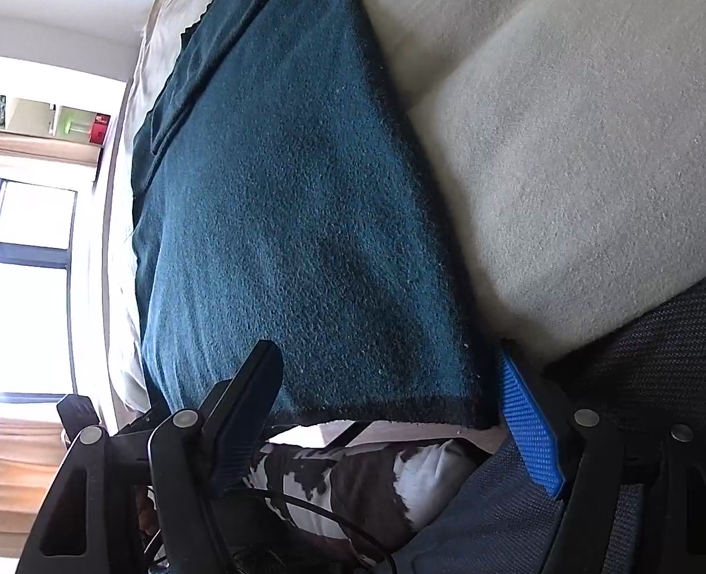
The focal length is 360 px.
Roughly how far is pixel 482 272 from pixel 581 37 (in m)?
0.099

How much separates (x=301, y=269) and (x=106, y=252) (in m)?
1.602

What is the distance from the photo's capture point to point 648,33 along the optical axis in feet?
0.219

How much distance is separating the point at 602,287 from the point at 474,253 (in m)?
0.049

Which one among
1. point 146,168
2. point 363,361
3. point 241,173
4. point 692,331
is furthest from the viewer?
point 146,168

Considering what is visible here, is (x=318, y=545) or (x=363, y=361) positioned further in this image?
(x=318, y=545)

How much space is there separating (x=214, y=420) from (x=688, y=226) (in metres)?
0.139

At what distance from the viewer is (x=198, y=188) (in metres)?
0.310

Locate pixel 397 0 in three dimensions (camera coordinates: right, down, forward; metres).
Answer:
(0.022, -0.166, 0.161)

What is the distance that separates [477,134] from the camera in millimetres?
126

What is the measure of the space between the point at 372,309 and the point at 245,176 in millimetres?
154

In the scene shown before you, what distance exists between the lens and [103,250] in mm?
1333

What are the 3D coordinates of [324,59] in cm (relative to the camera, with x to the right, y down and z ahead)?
(-2.1, -13.9, 19.0)

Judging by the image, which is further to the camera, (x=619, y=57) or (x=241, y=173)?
(x=241, y=173)

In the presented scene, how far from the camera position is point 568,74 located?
0.095 metres

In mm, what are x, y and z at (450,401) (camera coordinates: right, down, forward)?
(35, 42, 124)

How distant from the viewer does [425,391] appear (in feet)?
0.436

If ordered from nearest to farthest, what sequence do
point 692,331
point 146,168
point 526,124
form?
point 692,331, point 526,124, point 146,168

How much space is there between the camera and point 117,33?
1524 millimetres

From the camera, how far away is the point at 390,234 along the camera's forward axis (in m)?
0.148

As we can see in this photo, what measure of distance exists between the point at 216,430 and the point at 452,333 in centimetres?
8.5

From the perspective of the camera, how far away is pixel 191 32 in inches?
17.65
